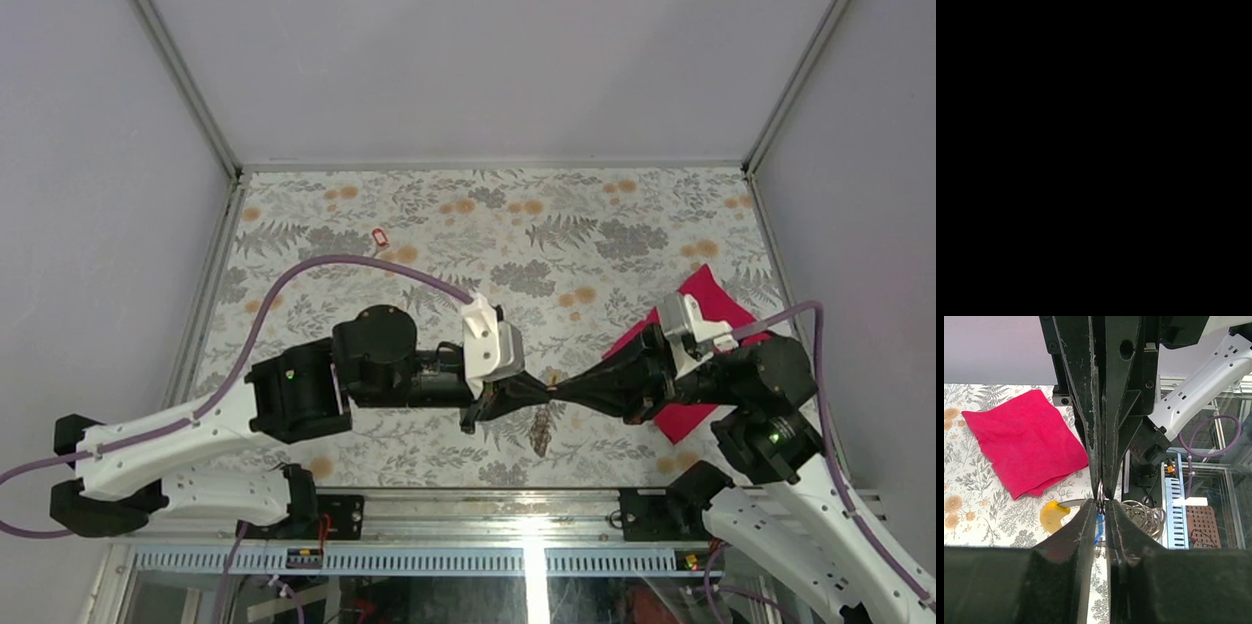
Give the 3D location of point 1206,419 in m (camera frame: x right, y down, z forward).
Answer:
(0.287, -0.133, 0.649)

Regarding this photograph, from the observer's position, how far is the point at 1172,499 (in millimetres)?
528

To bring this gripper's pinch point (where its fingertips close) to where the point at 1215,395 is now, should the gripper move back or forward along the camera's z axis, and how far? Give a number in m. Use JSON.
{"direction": "forward", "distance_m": 0.274}

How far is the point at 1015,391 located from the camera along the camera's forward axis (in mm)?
722

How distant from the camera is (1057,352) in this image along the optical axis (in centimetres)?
16.2

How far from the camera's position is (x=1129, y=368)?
0.133 meters

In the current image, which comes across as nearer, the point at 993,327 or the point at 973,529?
the point at 973,529

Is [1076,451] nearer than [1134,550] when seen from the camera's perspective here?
No

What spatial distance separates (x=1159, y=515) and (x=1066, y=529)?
444mm

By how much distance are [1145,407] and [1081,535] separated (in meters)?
0.126

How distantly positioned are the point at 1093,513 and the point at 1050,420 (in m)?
0.548

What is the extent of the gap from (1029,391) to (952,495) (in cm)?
33.1

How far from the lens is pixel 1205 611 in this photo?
0.028 m

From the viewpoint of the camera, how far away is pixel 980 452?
0.618 m

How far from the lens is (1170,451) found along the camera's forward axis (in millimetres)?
596

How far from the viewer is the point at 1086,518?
0.107 metres

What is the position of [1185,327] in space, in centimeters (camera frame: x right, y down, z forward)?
(8.3, -13.4, 23.3)

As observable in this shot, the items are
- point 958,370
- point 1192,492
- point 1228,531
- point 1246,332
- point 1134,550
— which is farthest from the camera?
point 958,370

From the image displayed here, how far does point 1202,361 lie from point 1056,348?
66.0cm

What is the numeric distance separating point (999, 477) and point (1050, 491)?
118 millimetres

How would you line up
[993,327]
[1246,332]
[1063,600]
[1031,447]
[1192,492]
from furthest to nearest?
1. [993,327]
2. [1031,447]
3. [1192,492]
4. [1246,332]
5. [1063,600]

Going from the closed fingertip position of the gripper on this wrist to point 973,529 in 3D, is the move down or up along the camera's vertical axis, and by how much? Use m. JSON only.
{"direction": "down", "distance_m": 0.103}

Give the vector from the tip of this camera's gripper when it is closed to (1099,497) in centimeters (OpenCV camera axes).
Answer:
(0.0, -0.5, -1.0)

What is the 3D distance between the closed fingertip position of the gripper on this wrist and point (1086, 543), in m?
0.069

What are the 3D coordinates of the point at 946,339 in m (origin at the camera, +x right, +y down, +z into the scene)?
(-0.413, -0.354, 0.689)

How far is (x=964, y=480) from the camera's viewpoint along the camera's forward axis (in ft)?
1.900

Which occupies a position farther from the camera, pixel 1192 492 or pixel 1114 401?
pixel 1192 492
